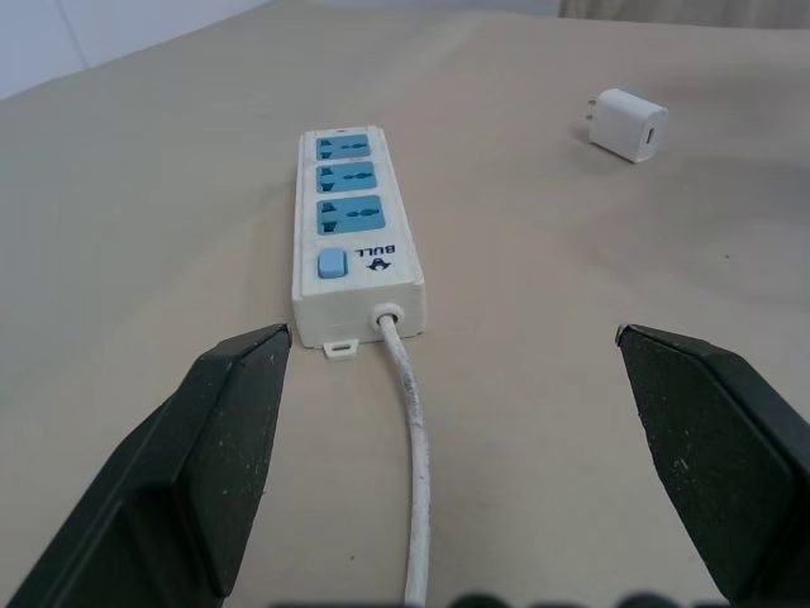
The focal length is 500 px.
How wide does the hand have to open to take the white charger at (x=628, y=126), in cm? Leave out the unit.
4.7
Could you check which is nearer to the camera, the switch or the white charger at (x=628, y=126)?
switch
